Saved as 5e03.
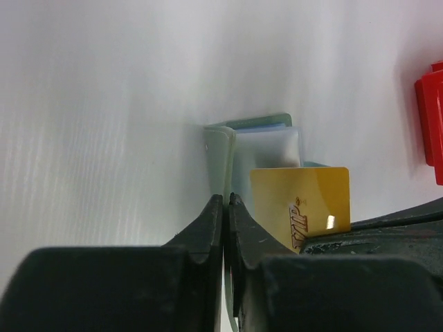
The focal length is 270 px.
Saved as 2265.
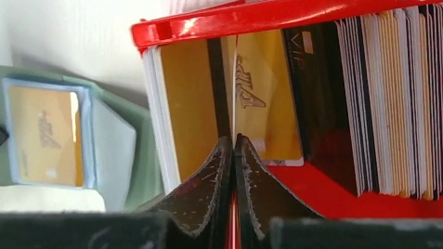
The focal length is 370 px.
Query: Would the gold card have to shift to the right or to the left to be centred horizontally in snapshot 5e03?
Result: left
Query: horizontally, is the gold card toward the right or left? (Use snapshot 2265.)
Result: left
